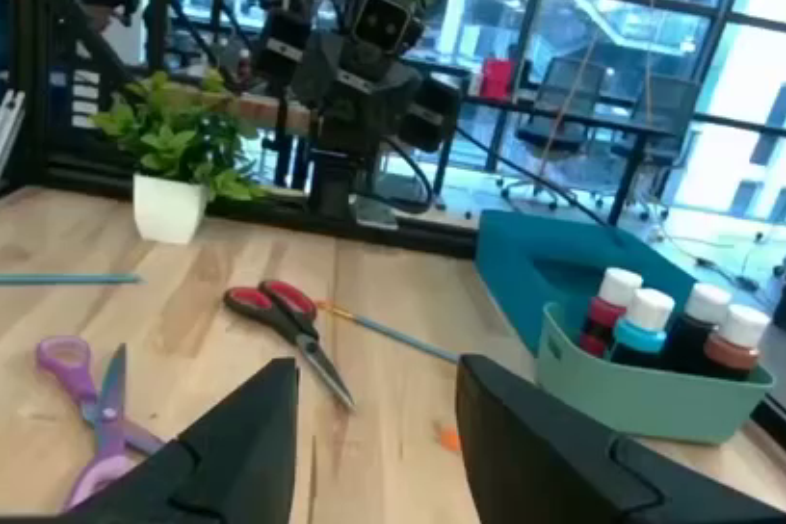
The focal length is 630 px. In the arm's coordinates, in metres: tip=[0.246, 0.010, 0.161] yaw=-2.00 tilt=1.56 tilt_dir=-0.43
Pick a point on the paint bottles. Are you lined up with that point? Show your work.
Paint bottles: at (642, 332)
Where the gripper would land if it went straight down: below the picture
Offset right in the picture ≈ 0.223 m
Offset up in the picture ≈ 0.301 m
Picture right, in the arm's axes = (cos(yaw), sin(yaw)) = (cos(-2.00), sin(-2.00)) = (-0.416, -0.909)
Picture up, in the arm's axes = (-sin(yaw), cos(yaw)) = (0.909, -0.416)
Move = offset right × picture right + offset up × picture up = 0.223 × (-0.416, -0.909) + 0.301 × (0.909, -0.416) = (0.181, -0.328) m
Target = tip + move = (0.246, 0.010) + (0.181, -0.328) = (0.427, -0.318) m
Length of the move = √(0.181² + (-0.328)²) = 0.375 m
Lined up (within 0.02 m)? 0.375 ≥ 0.02, so no
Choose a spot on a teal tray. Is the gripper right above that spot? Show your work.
Teal tray: at (623, 376)
Where the gripper would land if it went straight down: below the picture
Offset right in the picture ≈ 0.207 m
Offset up in the picture ≈ 0.280 m
Picture right, in the arm's axes = (cos(yaw), sin(yaw)) = (cos(-2.00), sin(-2.00)) = (-0.416, -0.909)
Picture up, in the arm's axes = (-sin(yaw), cos(yaw)) = (0.909, -0.416)
Move = offset right × picture right + offset up × picture up = 0.207 × (-0.416, -0.909) + 0.280 × (0.909, -0.416) = (0.168, -0.305) m
Target = tip + move = (0.246, 0.010) + (0.168, -0.305) = (0.414, -0.295) m
Length of the move = √(0.168² + (-0.305)²) = 0.348 m
Lined up (within 0.02 m)? 0.348 ≥ 0.02, so no
